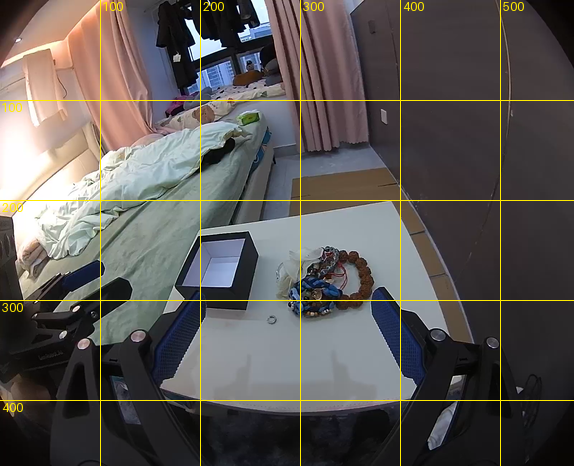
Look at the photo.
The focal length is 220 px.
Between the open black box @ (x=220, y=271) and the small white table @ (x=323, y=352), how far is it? 23.8 centimeters
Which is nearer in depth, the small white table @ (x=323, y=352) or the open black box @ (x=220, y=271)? the small white table
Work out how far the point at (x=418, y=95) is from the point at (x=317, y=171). 95.2 centimeters
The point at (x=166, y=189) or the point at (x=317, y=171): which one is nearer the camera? the point at (x=166, y=189)
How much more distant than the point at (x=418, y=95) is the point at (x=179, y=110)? 133.6 centimeters
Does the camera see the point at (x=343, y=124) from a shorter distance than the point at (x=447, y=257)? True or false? false
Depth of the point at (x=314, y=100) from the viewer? 146.4 centimeters
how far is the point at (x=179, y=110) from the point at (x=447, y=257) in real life 273.6 centimeters
